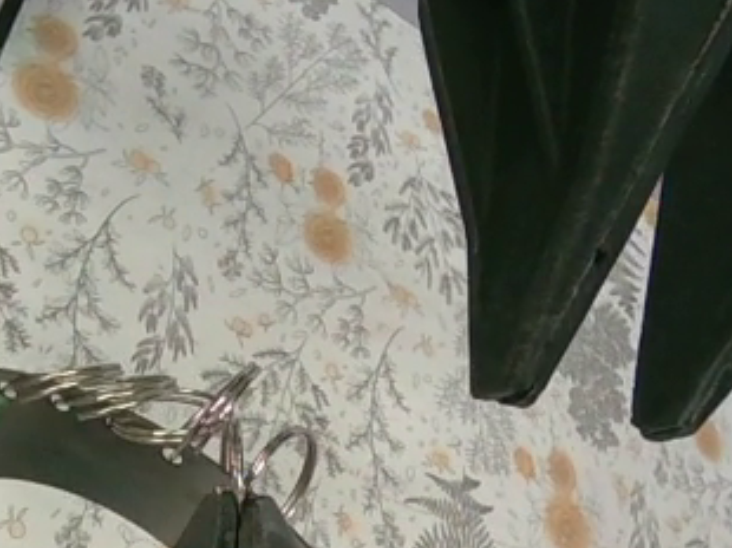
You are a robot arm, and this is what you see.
The surface at (714, 275) is at a depth of 16 centimeters.
Relative to the camera, the surface at (286, 265) sits at a depth of 59 centimeters.
Checking the surface at (62, 88) against the surface at (400, 55), the farther from the camera turns out to be the surface at (400, 55).
From where the picture was taken, the surface at (499, 197) is about 16 centimeters away.
The distance separating the surface at (400, 55) and the surface at (357, 490) is roughly 37 centimeters.
The surface at (357, 490) sits 55 centimeters from the camera.
